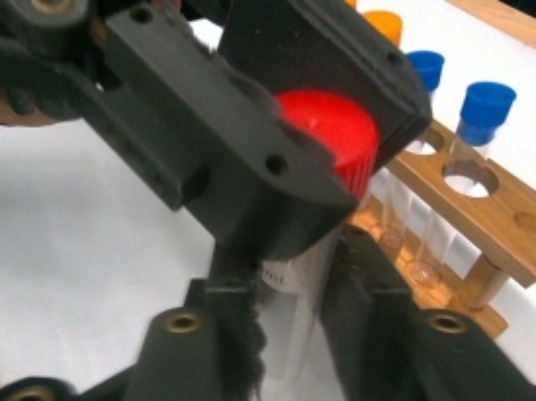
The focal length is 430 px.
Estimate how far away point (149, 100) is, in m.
0.061
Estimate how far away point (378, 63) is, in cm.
6.8
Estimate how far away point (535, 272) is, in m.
0.146
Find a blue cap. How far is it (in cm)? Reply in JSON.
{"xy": [488, 100], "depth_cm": 15.0}
